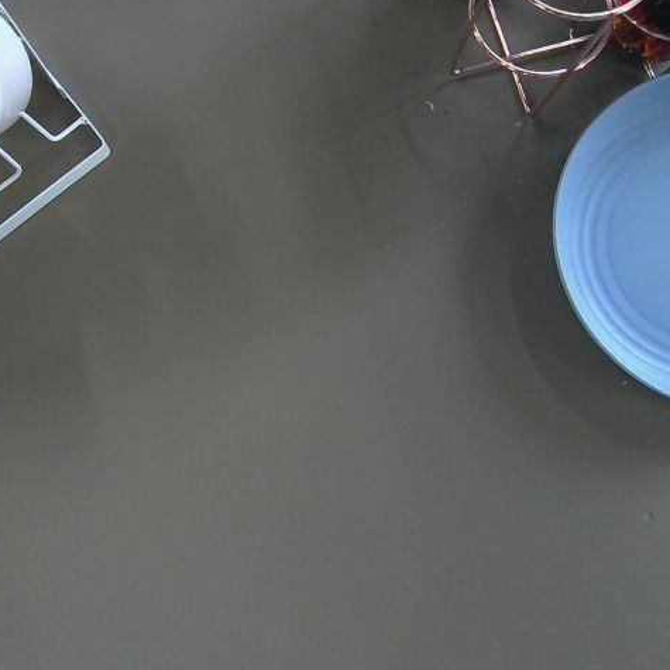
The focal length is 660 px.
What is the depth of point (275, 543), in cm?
42.5
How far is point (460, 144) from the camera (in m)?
0.452
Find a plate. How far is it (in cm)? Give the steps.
Position in the image: (648, 261)
Edges: (628, 92), (628, 373)
Size in pixels = 373 − 92 = 281 px
Physical size ≈ 18.1 cm
Depth = focal length × physical size / size in pixels = 660 × 18.1 / 281 = 42.5 cm
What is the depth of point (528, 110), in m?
0.450
